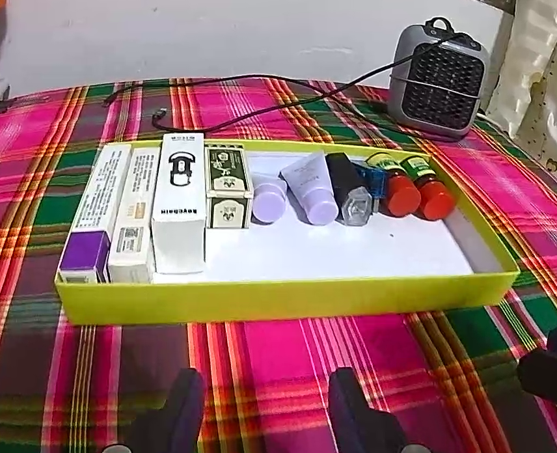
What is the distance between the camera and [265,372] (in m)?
0.192

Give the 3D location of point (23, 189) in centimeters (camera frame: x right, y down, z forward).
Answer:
(-21.7, -3.7, 29.1)

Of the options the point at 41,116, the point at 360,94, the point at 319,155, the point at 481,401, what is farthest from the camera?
the point at 360,94

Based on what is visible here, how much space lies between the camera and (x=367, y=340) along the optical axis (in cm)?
21.5

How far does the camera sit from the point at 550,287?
0.896 feet

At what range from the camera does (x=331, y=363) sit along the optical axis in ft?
0.658

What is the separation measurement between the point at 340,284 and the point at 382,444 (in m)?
0.128

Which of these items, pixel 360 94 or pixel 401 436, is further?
pixel 360 94

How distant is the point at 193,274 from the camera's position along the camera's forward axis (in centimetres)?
23.3

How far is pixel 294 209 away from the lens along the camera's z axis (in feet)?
0.972

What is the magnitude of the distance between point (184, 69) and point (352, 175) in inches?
20.05

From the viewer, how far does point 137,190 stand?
24.2 centimetres

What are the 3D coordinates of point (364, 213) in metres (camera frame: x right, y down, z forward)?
(0.062, -0.010, 0.284)

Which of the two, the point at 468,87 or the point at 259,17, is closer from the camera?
the point at 468,87

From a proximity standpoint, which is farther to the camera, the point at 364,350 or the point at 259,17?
the point at 259,17

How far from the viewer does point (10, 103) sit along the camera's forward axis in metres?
0.454

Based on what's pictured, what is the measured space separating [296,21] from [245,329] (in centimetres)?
64.8

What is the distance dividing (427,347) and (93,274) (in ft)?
0.619

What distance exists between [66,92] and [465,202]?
509mm

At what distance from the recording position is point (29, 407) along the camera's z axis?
0.155m

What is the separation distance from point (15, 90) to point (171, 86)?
1.160ft

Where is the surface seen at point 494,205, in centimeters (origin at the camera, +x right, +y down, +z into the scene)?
(21.5, -2.5, 35.6)

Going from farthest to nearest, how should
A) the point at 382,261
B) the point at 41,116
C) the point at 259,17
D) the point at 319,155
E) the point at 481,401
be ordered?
the point at 259,17 → the point at 41,116 → the point at 319,155 → the point at 382,261 → the point at 481,401
